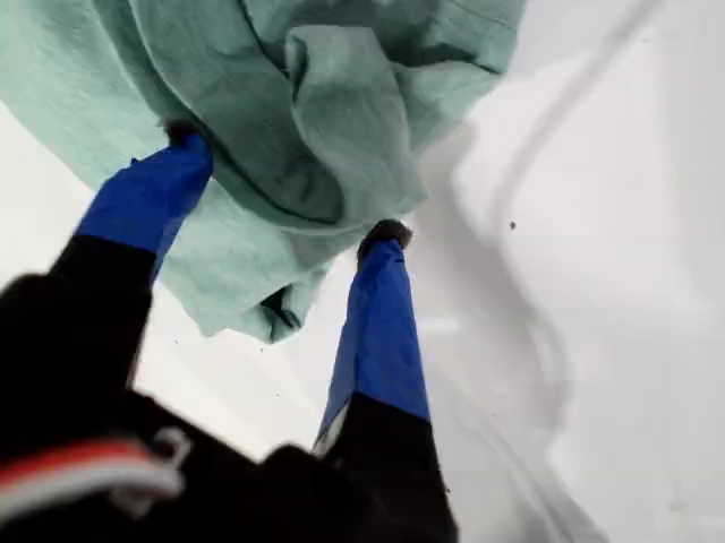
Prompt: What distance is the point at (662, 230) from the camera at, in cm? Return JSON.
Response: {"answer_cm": 16.6}

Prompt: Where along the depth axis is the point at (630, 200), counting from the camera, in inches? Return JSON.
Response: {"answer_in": 6.5}

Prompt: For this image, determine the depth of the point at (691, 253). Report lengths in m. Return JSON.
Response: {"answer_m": 0.166}

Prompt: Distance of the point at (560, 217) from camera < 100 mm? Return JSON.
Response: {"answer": false}

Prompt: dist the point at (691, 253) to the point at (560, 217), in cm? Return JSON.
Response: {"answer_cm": 3.8}

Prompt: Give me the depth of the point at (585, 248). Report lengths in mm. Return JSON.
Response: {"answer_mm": 177}

